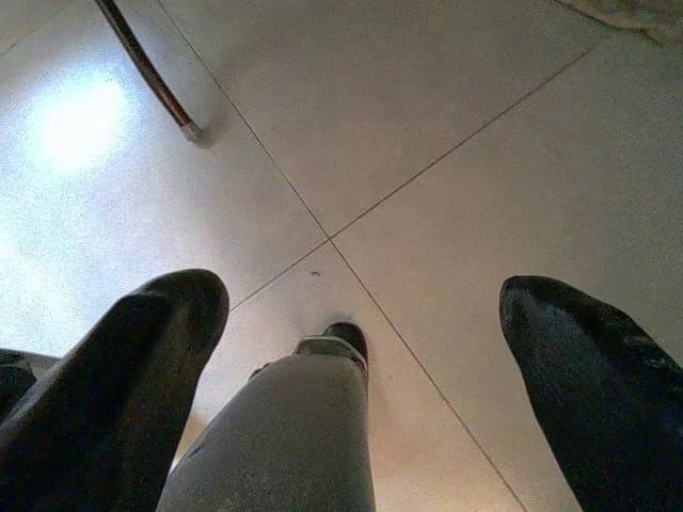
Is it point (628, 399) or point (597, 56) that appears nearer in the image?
point (628, 399)

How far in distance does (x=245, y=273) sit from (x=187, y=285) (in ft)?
1.839

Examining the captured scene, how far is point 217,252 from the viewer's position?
2.096ft

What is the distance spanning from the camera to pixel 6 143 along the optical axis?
2.285 ft

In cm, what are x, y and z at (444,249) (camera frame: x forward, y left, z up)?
(61.2, -14.5, 0.3)

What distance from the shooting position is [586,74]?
0.618 meters

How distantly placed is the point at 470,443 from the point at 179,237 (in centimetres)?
51.2

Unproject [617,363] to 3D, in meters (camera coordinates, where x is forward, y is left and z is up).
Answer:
(0.064, -0.041, -0.017)

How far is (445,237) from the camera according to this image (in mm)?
612

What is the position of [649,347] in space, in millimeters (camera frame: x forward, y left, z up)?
(66, -47, -15)

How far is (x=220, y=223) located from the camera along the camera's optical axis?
0.640 metres

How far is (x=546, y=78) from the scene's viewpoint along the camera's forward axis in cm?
62.0

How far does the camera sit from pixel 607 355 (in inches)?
2.59

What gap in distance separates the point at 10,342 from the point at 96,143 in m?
0.340

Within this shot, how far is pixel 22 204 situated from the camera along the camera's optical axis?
0.687m

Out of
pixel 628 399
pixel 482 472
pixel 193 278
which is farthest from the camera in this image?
pixel 482 472

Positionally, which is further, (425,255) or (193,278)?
(425,255)

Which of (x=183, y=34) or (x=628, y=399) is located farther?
(x=183, y=34)

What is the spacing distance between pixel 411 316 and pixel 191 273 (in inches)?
21.30

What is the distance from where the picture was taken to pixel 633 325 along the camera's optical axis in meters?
0.071

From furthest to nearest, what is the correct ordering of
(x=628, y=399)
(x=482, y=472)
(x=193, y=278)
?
(x=482, y=472) → (x=193, y=278) → (x=628, y=399)

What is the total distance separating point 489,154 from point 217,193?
1.313 feet

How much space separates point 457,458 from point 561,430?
0.593 meters
